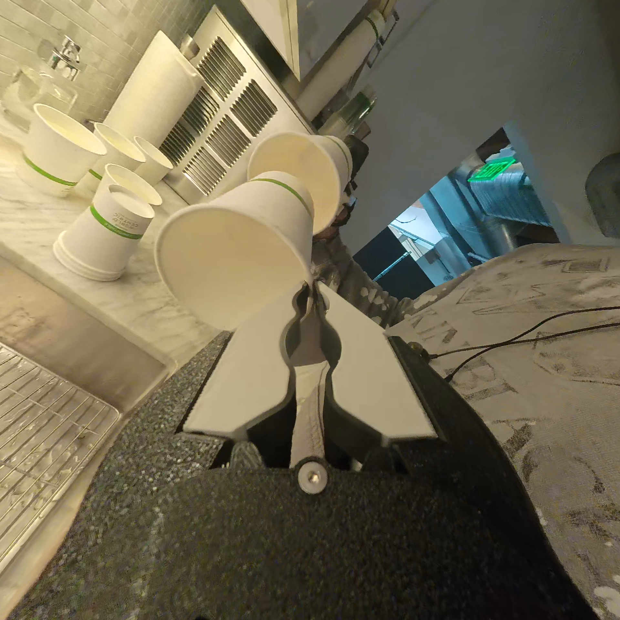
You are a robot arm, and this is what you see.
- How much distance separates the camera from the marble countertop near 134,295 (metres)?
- approximately 0.4 metres
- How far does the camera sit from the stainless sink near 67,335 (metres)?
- approximately 0.4 metres
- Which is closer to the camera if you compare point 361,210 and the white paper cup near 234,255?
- the white paper cup near 234,255
